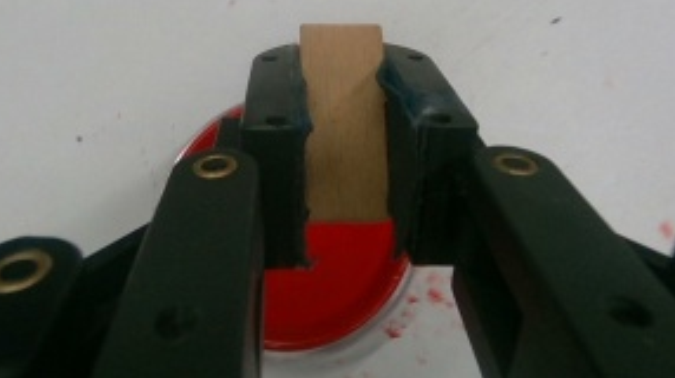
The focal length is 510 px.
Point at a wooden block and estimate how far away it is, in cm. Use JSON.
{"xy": [341, 46], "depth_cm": 10.4}
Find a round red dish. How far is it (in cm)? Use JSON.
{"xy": [324, 298], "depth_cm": 14.6}
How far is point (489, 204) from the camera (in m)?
0.072
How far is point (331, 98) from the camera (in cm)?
10.2
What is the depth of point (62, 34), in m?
0.199
